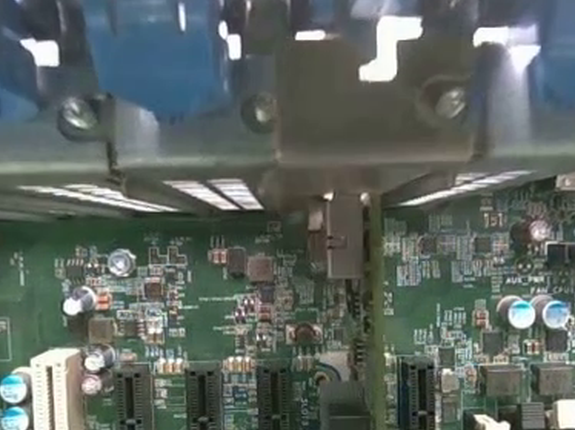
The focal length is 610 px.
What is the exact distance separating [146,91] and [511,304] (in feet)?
0.450

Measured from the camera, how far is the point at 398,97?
0.217 feet

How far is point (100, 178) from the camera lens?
0.243 feet

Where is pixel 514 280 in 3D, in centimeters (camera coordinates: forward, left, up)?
(17.5, -6.6, -1.9)

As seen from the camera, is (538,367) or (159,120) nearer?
(159,120)

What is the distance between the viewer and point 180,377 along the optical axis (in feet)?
0.569

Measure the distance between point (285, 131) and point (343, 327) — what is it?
4.57 inches

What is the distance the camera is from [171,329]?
17.4 cm

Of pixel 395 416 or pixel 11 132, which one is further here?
pixel 395 416

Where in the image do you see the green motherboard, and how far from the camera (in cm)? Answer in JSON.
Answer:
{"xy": [188, 301], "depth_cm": 17.4}

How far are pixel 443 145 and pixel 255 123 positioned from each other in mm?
21

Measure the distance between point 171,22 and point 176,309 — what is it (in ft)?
0.424

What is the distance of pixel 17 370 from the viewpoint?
0.172 metres

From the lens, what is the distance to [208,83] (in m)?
0.059

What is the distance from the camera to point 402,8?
0.064 meters

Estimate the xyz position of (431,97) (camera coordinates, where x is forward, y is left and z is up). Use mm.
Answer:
(66, -16, 13)

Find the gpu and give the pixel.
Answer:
(371, 352)

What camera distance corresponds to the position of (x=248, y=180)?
8.3cm
